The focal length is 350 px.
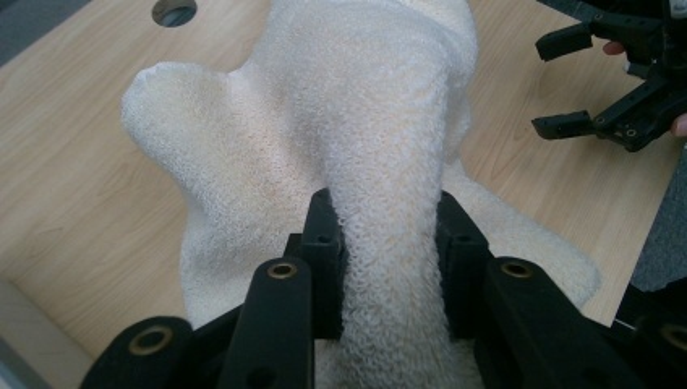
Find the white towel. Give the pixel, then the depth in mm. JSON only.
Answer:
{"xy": [381, 146], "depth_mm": 93}

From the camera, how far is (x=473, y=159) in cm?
32.4

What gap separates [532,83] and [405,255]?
13.77 inches

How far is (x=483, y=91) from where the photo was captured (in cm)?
35.1

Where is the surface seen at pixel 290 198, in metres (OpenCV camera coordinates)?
(-0.018, 0.001, 0.123)

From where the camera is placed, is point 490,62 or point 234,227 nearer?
point 234,227

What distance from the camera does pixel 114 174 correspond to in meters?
0.313

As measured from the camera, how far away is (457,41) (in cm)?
14.4

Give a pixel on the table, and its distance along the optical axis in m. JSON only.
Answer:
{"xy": [73, 203], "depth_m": 0.303}

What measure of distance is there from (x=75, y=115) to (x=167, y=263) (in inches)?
7.12

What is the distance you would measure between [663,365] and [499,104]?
1.081ft

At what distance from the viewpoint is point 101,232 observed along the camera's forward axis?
11.59 inches

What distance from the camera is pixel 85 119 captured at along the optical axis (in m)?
0.333

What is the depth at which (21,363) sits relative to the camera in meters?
0.193

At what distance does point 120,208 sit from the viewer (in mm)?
302

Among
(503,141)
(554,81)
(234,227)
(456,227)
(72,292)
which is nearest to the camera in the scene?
(456,227)

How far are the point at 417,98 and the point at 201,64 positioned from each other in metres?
0.325

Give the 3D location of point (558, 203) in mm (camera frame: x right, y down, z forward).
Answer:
(190, 8, 310)

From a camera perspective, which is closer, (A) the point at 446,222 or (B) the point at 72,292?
(A) the point at 446,222
